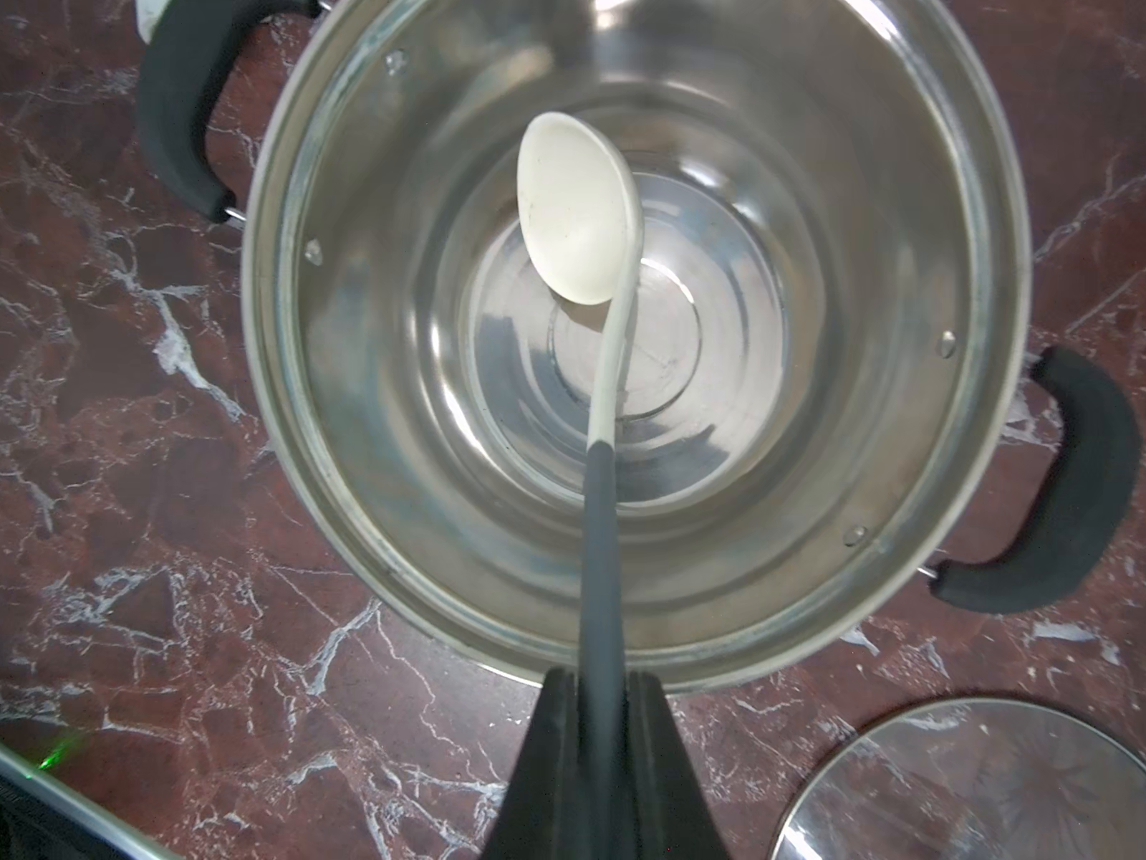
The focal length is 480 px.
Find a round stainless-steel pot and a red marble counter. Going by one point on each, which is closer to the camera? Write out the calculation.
Round stainless-steel pot: pixel (381, 447), depth ~ 19.7 cm
Red marble counter: pixel (83, 373), depth ~ 29.1 cm
Comparison: 19.7 < 29.1
Answer: round stainless-steel pot
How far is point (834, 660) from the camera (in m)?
0.274
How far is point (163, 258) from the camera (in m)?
0.289
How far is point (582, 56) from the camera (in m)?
0.218
